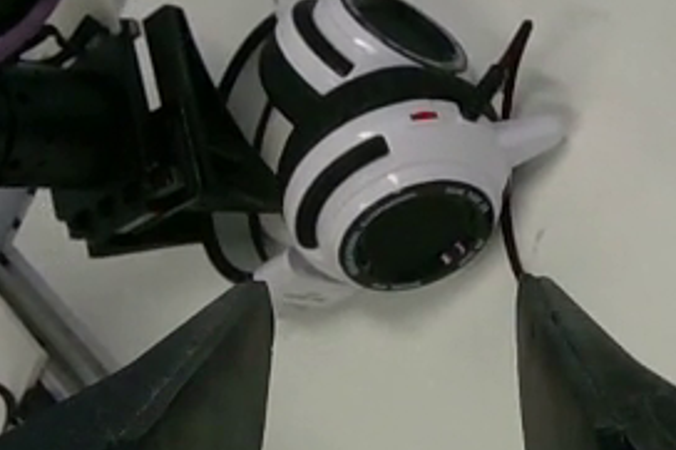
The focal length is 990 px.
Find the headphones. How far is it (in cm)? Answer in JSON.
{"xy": [391, 152], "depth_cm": 37.6}
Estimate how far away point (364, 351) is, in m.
0.47
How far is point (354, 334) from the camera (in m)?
0.48
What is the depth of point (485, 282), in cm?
43.6
